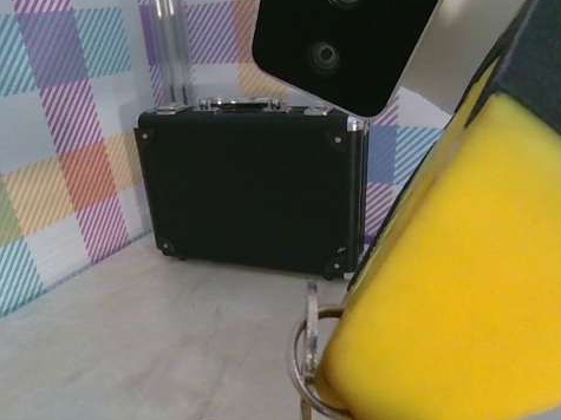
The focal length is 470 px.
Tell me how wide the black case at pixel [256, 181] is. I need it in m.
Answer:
0.297
